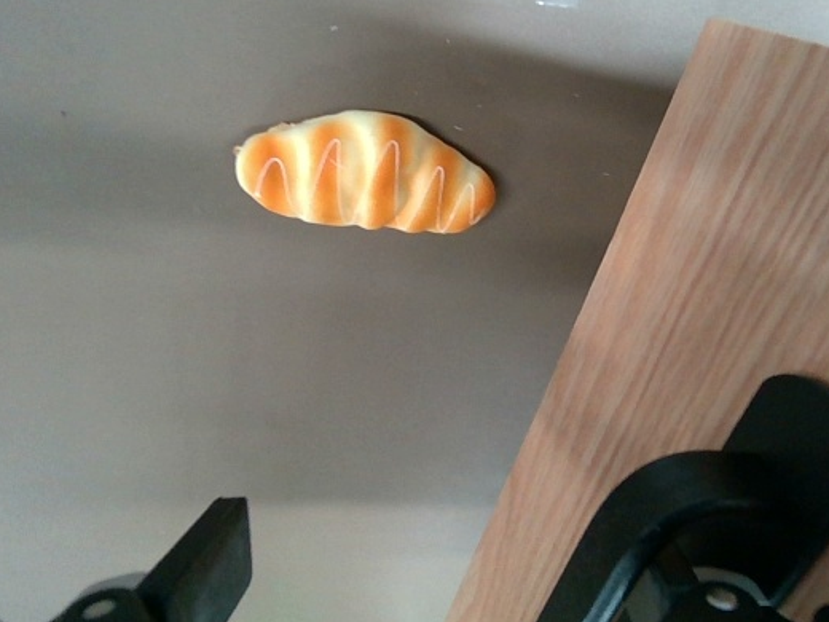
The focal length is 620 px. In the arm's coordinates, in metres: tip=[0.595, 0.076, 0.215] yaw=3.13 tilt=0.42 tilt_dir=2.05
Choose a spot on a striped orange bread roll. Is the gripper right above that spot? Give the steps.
Striped orange bread roll: pixel (353, 168)
Where the gripper would land: (372, 204)
Error right in the picture ≈ -0.007 m
Error up in the picture ≈ 0.020 m
Picture right, in the arm's axes = (cos(yaw), sin(yaw)) = (cos(3.13), sin(3.13)) = (-1.000, 0.012)
Picture up, in the arm's axes = (-sin(yaw), cos(yaw)) = (-0.012, -1.000)
Move = error right × picture right + error up × picture up = -0.007 × (-1.000, 0.012) + 0.020 × (-0.012, -1.000) = (0.007, -0.020) m
Goal = tip + move = (0.595, 0.076) + (0.007, -0.020) = (0.602, 0.056) m
Length of the move = √(0.007² + (-0.020)²) = 0.021 m
Lined up (within 0.02 m)? 0.021 ≥ 0.02, so no
